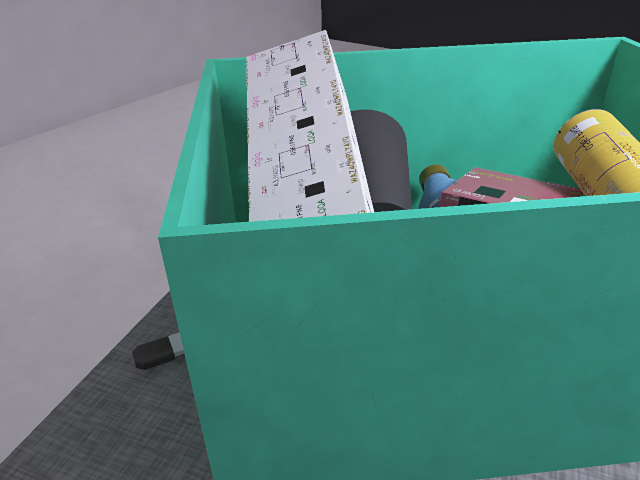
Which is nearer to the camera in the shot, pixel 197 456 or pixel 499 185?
pixel 197 456

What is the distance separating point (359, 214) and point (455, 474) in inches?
8.74

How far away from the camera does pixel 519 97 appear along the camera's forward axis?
0.539 metres

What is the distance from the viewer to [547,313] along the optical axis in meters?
0.298

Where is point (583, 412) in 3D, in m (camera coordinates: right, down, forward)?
(0.170, 0.112, 0.350)

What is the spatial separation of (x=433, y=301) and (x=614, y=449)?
20.6 centimetres

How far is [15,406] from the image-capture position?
4.678 ft

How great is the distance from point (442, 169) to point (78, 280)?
5.447 ft

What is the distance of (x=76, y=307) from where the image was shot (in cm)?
175.6

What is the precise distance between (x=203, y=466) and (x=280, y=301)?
19.1 cm

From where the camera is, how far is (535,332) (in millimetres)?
305

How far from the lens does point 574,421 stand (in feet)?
1.164

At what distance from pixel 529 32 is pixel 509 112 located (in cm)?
354.2

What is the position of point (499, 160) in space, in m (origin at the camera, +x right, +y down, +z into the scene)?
(0.191, -0.084, 0.575)

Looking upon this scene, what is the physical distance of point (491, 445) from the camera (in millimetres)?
360

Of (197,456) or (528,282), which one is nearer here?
(528,282)

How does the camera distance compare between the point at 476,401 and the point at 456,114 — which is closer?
the point at 476,401

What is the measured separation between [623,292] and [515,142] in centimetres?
30.3

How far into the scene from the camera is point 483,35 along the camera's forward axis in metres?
3.823

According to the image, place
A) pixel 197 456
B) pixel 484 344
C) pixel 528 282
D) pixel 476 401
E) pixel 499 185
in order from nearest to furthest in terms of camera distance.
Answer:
pixel 528 282
pixel 484 344
pixel 476 401
pixel 197 456
pixel 499 185

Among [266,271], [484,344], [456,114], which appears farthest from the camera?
[456,114]

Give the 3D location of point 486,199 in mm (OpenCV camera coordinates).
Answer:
(123, -30, 401)

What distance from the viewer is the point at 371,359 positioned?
0.304 metres
